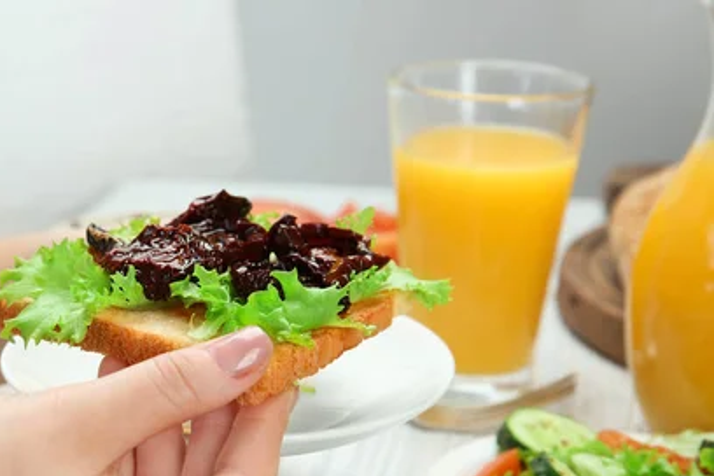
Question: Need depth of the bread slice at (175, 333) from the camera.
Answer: 54.2 cm

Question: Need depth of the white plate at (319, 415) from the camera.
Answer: 58.7 cm

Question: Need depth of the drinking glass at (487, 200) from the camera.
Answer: 69.9 cm

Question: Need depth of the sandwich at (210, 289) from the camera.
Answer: 53.0 cm

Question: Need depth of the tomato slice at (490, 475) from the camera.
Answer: 60.8 cm

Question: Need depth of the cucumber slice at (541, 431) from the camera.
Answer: 61.4 cm

